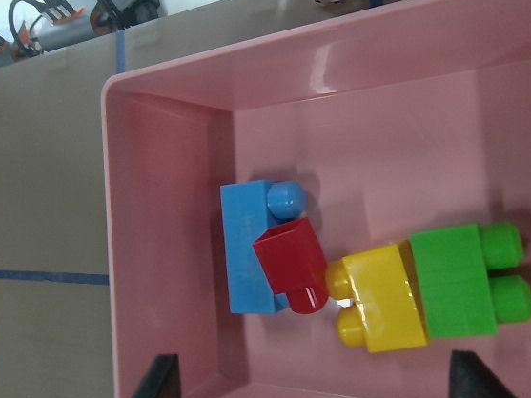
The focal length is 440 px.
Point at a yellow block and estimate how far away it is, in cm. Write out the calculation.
Location: (384, 321)
Endpoints: (366, 252), (384, 351)
Size in pixels = sqrt((384 - 366)**2 + (351 - 252)**2) = 101 px
Physical size ~ 6.2 cm
Distance = focal length * physical size / size in pixels = 440 * 6.2 / 101 = 27.0 cm
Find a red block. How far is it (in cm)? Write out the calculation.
Location: (289, 250)
Endpoints: (278, 226), (314, 311)
Size in pixels = sqrt((314 - 278)**2 + (311 - 226)**2) = 92 px
Physical size ~ 6.2 cm
Distance = focal length * physical size / size in pixels = 440 * 6.2 / 92 = 29.7 cm
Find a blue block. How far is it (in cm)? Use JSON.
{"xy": [253, 205], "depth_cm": 31.5}
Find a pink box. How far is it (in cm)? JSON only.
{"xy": [422, 112], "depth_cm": 29.4}
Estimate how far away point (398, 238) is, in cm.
30.4
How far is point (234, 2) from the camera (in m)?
0.361
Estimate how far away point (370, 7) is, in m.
0.307
